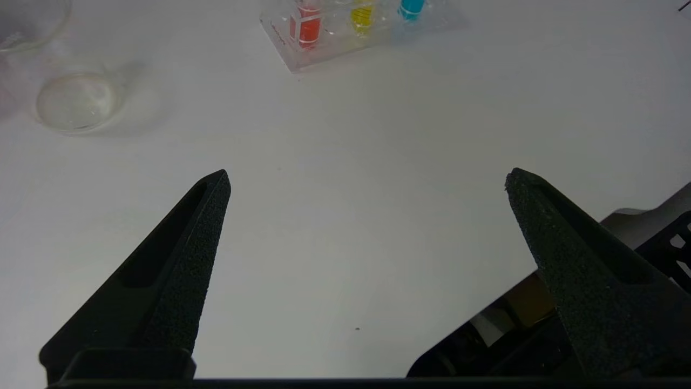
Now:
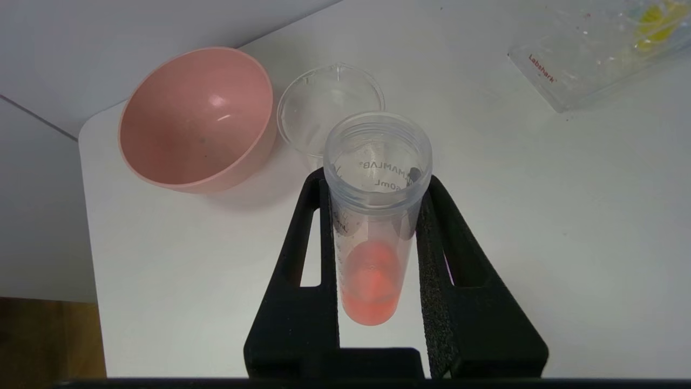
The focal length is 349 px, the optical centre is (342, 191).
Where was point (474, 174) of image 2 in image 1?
[212, 116]
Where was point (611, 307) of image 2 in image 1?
[307, 227]
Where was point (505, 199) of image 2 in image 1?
[236, 139]
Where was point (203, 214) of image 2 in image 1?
out of view
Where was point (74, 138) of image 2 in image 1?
out of view
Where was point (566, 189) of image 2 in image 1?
[289, 134]
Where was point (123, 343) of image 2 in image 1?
out of view
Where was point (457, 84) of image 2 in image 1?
[212, 37]
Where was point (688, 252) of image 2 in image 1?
[368, 185]
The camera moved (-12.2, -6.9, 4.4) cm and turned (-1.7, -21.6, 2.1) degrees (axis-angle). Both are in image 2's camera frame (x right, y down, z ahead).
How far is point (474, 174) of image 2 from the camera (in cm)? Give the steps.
In image 1: (212, 116)
Lens distortion: small
Corrected for the turn = (212, 116) rotated by (1.7, 21.6, -2.1) degrees = (346, 112)
Shift in x = 346 − 474 = -128 px
Pixels from centre = 346 − 342 = 4 px
Depth = (focal length × move right − pixels from centre × move ahead) / shift = (349 × (-12.2) − 4 × 4.4) / (-128) = (-4257.8 − 17.6) / (-128) = -4275.4 / (-128) = 33.4 cm
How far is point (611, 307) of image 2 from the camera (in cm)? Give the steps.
In image 1: (307, 227)
Lens distortion: small
Corrected for the turn = (307, 227) rotated by (1.7, 21.6, -2.1) degrees = (442, 216)
Shift in x = 442 − 611 = -169 px
Pixels from centre = 442 − 342 = 100 px
Depth = (focal length × move right − pixels from centre × move ahead) / shift = (349 × (-12.2) − 100 × 4.4) / (-169) = (-4257.8 − 440) / (-169) = -4697.8 / (-169) = 27.8 cm
